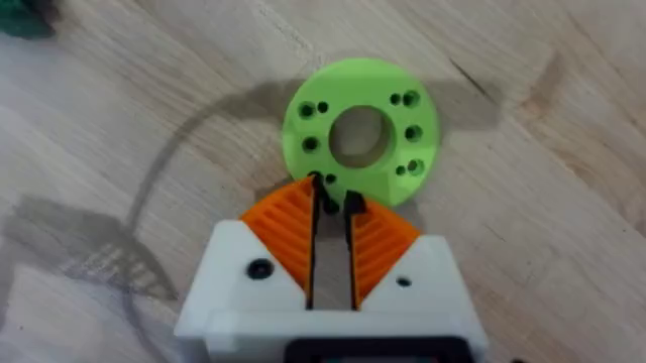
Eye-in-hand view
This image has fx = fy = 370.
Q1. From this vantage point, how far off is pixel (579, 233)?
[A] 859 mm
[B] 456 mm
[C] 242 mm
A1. [C] 242 mm

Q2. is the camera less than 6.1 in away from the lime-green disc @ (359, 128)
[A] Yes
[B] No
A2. [B] No

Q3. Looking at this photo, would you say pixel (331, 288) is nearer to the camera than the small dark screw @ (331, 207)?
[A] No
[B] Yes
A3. [A] No

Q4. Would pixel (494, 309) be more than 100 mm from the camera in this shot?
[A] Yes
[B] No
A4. [A] Yes

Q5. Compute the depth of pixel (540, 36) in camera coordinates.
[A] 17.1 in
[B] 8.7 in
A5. [B] 8.7 in

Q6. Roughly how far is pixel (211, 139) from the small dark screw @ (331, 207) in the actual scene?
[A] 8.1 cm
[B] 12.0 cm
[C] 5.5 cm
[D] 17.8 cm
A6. [A] 8.1 cm

